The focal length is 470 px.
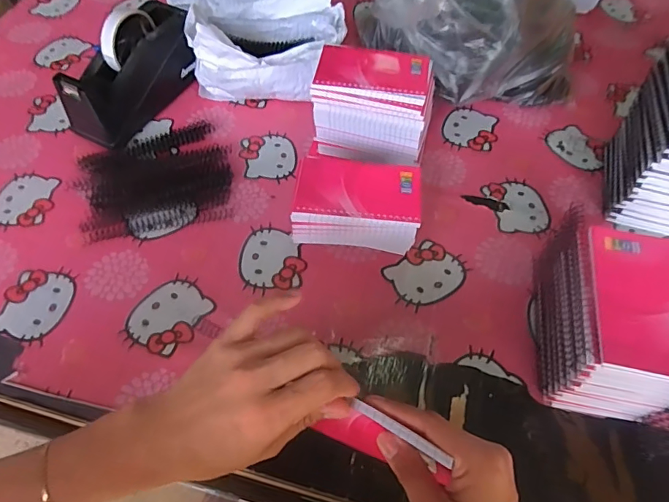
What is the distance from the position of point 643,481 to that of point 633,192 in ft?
0.970

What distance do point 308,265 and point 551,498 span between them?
316 millimetres

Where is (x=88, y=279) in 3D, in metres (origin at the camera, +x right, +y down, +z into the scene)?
(-0.269, 0.031, 0.512)

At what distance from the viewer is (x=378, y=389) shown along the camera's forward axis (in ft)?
1.472

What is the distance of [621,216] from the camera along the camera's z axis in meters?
0.550

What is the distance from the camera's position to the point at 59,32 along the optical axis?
2.598ft

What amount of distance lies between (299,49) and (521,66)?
0.985 ft

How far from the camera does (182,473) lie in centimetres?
28.8

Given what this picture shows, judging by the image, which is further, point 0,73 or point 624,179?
point 0,73

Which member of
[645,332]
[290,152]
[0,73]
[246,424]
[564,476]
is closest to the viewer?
[246,424]

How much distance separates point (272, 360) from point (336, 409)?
5.6 centimetres

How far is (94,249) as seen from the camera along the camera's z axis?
0.530 m

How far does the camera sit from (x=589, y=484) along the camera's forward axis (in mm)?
403

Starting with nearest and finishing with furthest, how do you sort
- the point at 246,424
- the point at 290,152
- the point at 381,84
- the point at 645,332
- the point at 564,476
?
the point at 246,424
the point at 645,332
the point at 564,476
the point at 381,84
the point at 290,152

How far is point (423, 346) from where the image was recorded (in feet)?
1.540

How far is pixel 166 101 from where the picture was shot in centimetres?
66.7

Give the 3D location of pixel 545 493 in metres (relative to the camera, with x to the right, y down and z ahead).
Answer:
(0.179, 0.206, 0.397)

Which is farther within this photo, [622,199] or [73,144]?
[73,144]

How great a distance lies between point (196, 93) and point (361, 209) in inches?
14.27

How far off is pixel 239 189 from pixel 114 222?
151mm

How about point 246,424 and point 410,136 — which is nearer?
point 246,424

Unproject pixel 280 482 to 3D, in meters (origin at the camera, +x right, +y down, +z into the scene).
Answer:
(-0.047, 0.202, 0.407)

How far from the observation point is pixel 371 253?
537 mm
